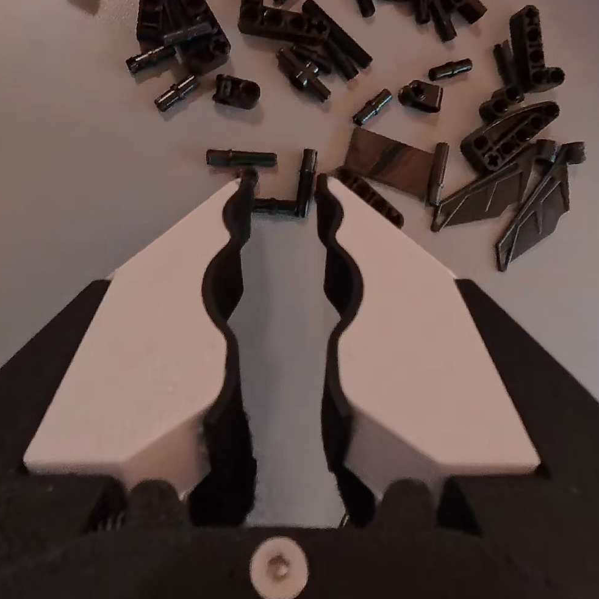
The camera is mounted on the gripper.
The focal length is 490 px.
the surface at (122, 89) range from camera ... 0.152 m.
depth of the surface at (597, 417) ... 0.074 m.
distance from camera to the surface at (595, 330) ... 0.205 m.
